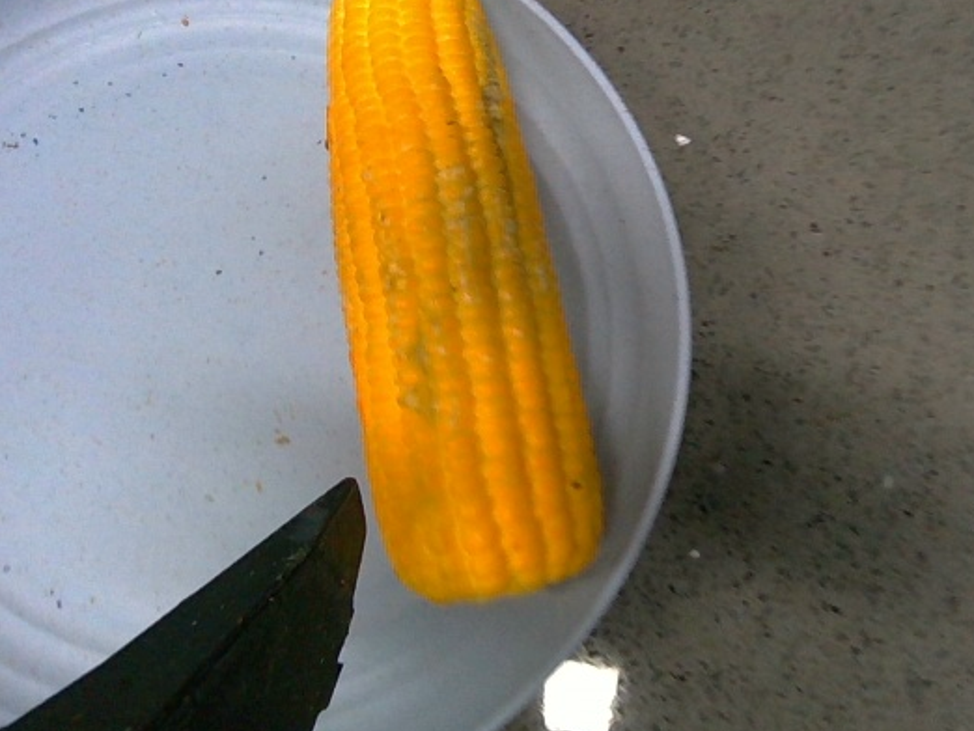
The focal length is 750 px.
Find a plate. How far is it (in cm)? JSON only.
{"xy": [178, 398], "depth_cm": 18.3}
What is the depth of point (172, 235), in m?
0.191
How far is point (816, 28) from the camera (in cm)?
24.0
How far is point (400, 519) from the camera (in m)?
0.148
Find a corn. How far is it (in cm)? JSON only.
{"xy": [473, 411], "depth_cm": 14.8}
